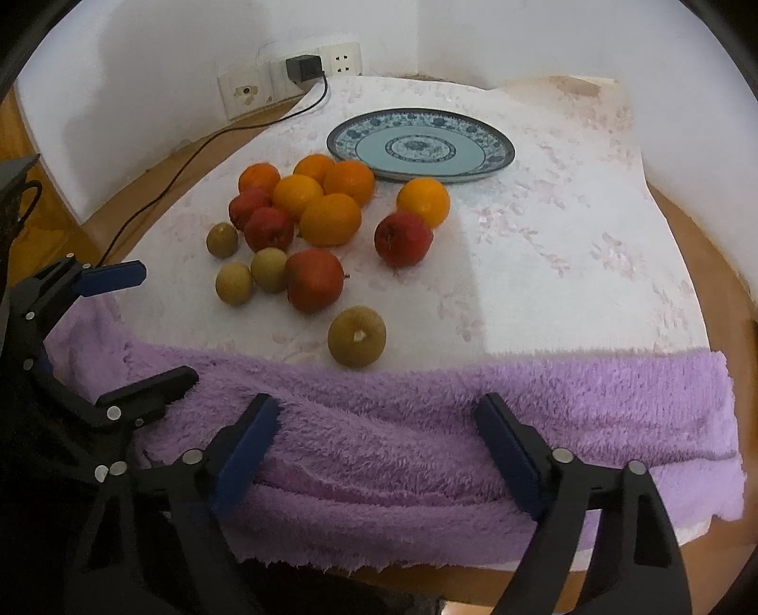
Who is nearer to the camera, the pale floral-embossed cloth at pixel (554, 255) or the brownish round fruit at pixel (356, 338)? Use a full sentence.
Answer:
In the comparison between the pale floral-embossed cloth at pixel (554, 255) and the brownish round fruit at pixel (356, 338), the closer to the camera is the brownish round fruit.
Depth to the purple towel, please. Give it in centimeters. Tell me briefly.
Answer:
The purple towel sits 9.3 cm from the camera.
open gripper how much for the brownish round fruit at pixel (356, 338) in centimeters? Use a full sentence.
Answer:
The width of the brownish round fruit at pixel (356, 338) is 2.7 cm.
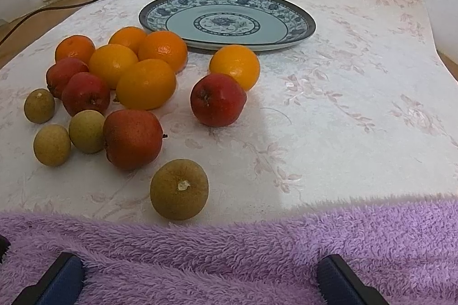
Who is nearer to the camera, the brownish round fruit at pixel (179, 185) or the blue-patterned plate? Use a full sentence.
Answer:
In the comparison between the brownish round fruit at pixel (179, 185) and the blue-patterned plate, the closer to the camera is the brownish round fruit.
